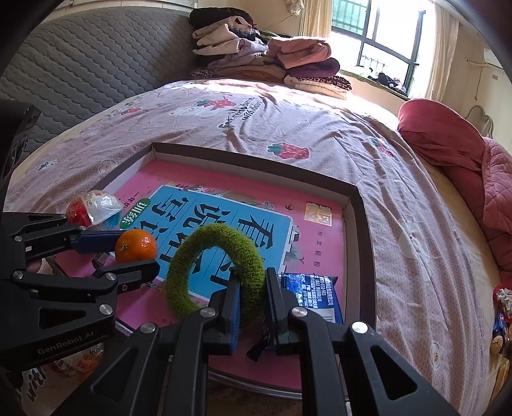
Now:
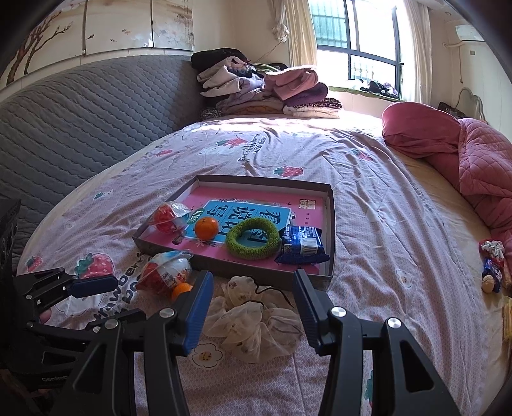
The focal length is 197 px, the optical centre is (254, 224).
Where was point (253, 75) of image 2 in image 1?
[256, 39]
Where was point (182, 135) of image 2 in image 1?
[159, 92]
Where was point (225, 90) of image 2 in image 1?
[221, 50]
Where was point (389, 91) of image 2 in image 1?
[398, 87]
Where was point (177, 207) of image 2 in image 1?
[97, 204]
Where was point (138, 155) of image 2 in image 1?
[104, 113]
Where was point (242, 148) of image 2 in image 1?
[228, 111]
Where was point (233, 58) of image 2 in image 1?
[237, 18]
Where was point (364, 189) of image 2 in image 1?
[392, 198]
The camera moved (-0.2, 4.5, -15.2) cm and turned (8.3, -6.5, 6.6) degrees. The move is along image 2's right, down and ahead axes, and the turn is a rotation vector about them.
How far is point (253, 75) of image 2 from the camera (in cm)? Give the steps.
Match in image 1: (256, 39)
Lens distortion: too large to triangulate
Estimated depth ~ 119.0 cm
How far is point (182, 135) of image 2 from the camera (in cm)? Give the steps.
Match in image 1: (159, 92)
Lens distortion: too large to triangulate
Estimated depth ~ 82.4 cm
